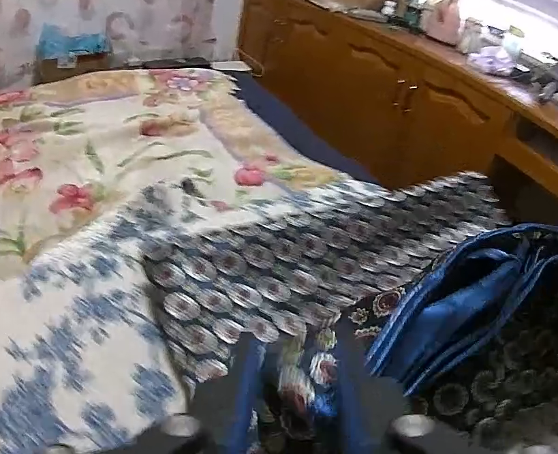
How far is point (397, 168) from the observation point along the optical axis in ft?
4.842

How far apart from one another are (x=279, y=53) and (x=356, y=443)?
1.992 meters

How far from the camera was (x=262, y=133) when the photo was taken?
3.545 ft

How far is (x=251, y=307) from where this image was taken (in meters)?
0.246

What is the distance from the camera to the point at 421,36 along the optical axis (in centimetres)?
146.4

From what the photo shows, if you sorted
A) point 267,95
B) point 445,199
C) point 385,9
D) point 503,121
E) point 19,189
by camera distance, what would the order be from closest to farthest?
1. point 445,199
2. point 19,189
3. point 503,121
4. point 267,95
5. point 385,9

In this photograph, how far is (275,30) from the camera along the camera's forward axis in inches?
72.38

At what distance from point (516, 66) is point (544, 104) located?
0.772ft

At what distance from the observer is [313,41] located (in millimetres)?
1656

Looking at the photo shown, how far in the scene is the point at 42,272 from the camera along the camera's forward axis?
0.258m

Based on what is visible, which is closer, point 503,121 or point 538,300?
point 538,300

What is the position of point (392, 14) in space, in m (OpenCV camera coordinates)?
(0.463, -0.888, 1.535)

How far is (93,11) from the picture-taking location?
1.566 m

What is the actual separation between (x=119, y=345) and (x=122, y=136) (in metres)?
0.822

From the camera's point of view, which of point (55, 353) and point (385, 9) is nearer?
point (55, 353)

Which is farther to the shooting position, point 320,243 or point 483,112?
point 483,112

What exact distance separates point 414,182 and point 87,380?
4.509 feet

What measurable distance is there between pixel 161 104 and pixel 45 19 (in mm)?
960

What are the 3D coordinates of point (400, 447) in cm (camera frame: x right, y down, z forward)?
(2.2, 4.1, 6.8)

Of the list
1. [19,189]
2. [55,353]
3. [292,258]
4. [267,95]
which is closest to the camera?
[55,353]

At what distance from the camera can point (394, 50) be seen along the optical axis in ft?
4.412

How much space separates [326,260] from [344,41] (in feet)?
4.815

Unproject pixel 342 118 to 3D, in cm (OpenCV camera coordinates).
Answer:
(25.3, -44.1, 164.0)
